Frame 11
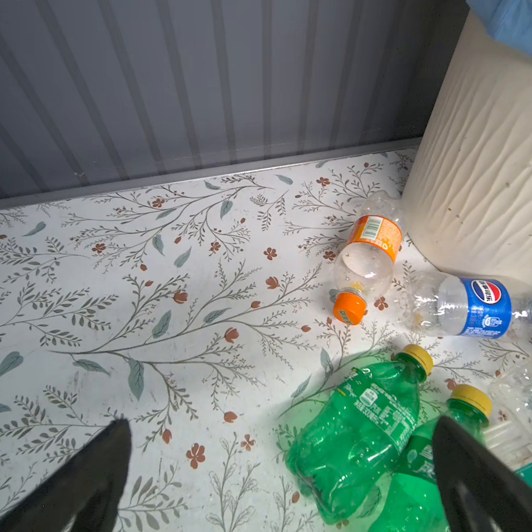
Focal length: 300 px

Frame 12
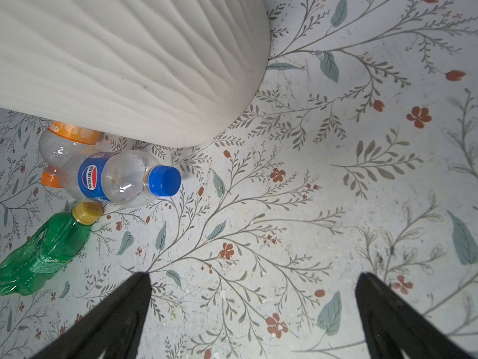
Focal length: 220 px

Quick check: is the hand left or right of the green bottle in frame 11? left
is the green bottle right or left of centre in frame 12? left
